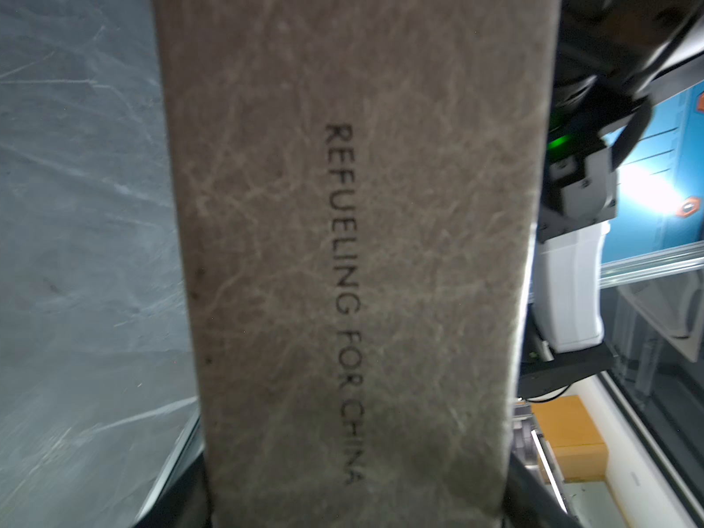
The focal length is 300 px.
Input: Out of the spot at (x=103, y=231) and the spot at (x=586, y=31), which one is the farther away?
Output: the spot at (x=103, y=231)
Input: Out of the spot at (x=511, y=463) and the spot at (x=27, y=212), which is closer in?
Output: the spot at (x=511, y=463)
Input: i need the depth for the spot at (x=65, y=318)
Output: approx. 23.1 centimetres
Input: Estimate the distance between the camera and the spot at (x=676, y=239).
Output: approx. 61.1 centimetres
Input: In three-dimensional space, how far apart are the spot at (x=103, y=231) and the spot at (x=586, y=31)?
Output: approx. 36.5 centimetres
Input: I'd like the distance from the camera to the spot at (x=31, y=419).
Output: approx. 20.2 centimetres
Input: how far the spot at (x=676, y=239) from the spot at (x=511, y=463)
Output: approx. 83.9 centimetres
